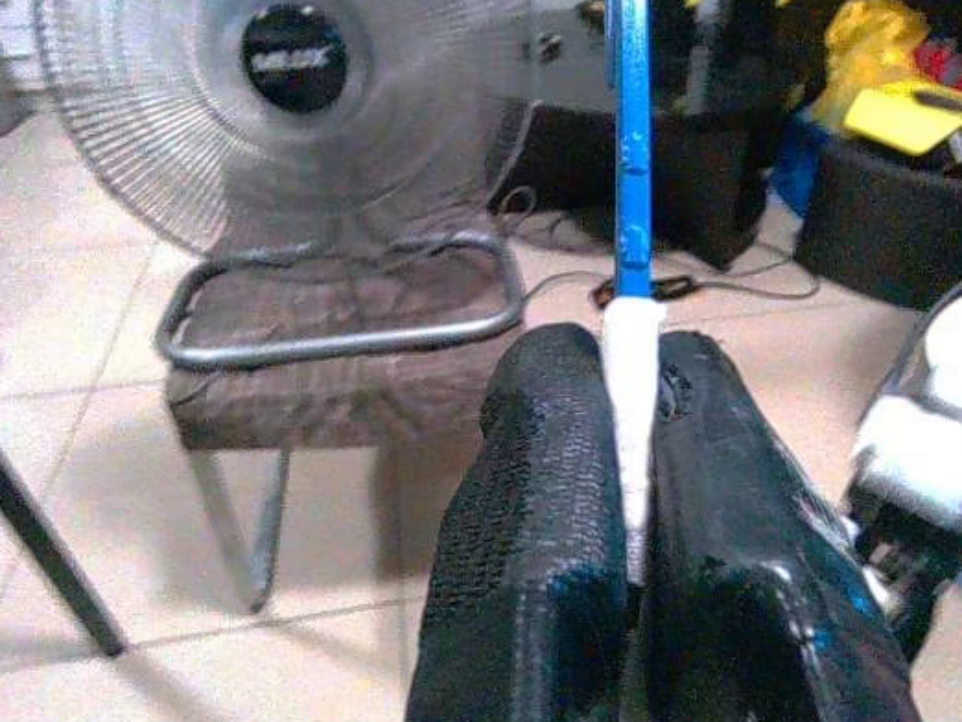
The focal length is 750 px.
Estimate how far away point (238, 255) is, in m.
0.853
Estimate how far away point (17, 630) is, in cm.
97.6
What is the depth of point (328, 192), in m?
0.820
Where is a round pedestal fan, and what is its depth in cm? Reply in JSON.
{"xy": [281, 45], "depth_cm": 70.1}
